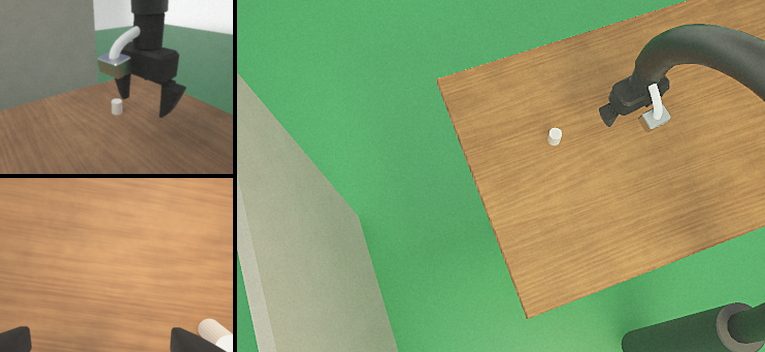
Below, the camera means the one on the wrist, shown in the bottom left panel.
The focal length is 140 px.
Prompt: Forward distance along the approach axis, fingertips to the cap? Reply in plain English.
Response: 6 cm in the pointing direction.

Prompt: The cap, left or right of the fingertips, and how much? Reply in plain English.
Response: 11 cm right, approximately.

